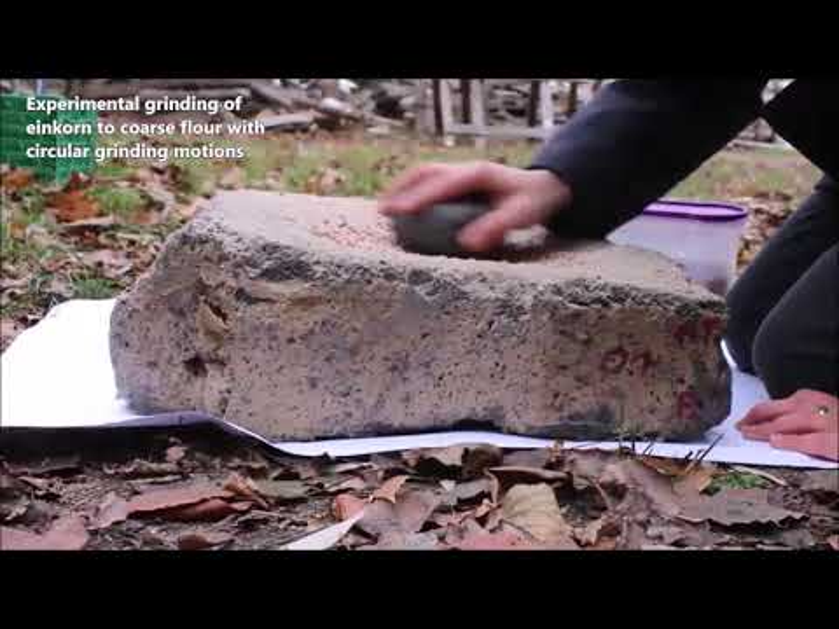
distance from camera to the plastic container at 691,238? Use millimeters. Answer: I'd estimate 2034 millimeters.
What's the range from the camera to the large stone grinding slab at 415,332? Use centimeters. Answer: The camera is 187.2 centimeters from the large stone grinding slab at 415,332.
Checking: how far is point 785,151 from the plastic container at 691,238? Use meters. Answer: The distance is about 0.162 meters.
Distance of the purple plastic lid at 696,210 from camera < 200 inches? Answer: yes
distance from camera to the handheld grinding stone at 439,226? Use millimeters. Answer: Looks like 1961 millimeters.
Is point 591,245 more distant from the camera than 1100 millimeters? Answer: yes
